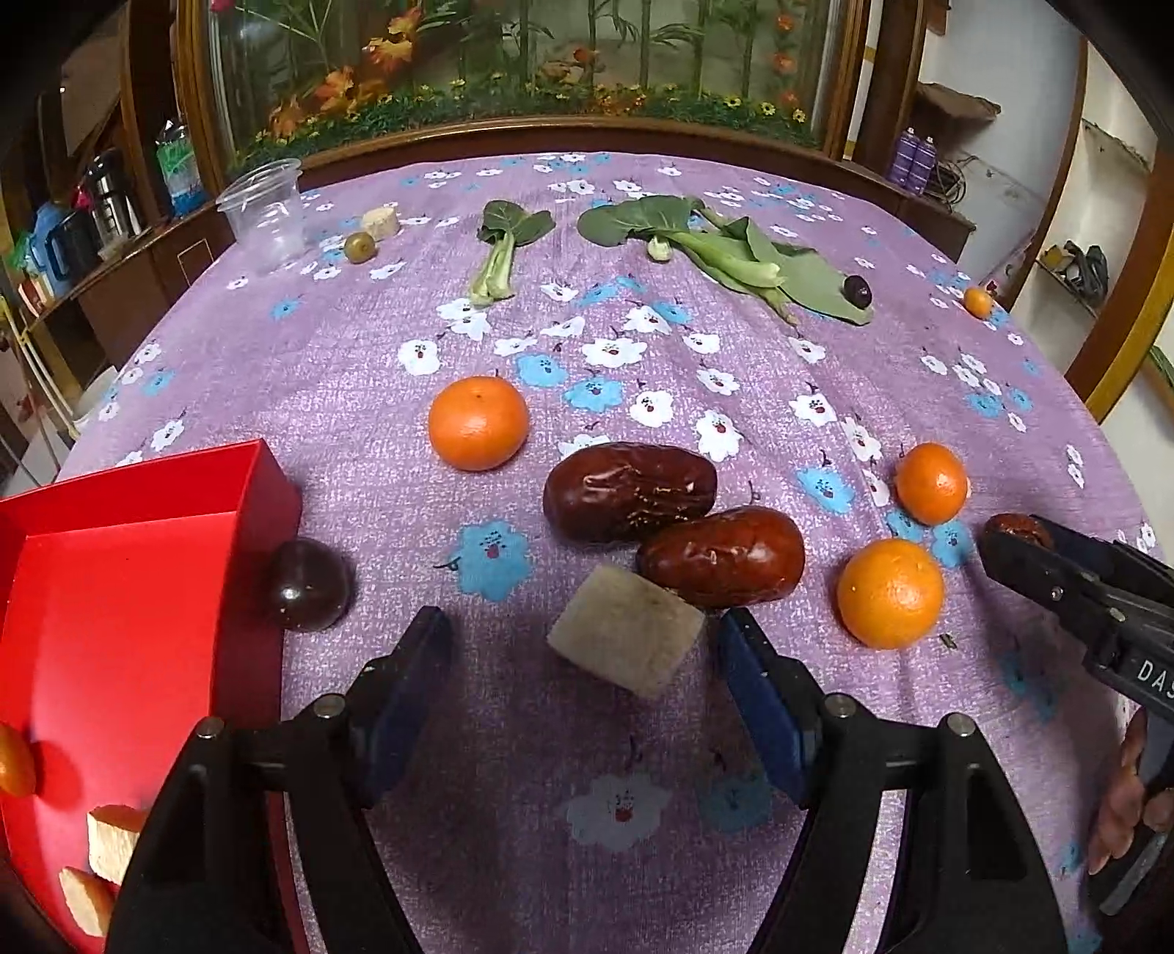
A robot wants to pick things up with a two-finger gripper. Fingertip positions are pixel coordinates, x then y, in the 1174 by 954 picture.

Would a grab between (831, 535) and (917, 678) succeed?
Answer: Yes

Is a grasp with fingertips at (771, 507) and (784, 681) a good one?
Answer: No

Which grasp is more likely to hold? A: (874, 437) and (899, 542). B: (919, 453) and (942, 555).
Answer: B

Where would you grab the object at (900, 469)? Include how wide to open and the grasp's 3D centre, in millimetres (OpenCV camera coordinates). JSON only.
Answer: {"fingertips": [[880, 448], [963, 544]], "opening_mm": 55, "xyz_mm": [138, 1, 147]}

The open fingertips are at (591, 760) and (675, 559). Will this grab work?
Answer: Yes

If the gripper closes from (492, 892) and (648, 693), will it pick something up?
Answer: No

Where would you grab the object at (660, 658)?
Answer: [[574, 721], [658, 577]]

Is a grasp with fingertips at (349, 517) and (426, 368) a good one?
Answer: No

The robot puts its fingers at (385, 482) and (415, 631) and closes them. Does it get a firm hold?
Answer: No

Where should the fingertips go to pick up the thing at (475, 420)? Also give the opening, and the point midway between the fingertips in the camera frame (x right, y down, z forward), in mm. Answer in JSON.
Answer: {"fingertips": [[451, 530], [502, 371]], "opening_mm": 75, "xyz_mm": [-37, -19, 154]}

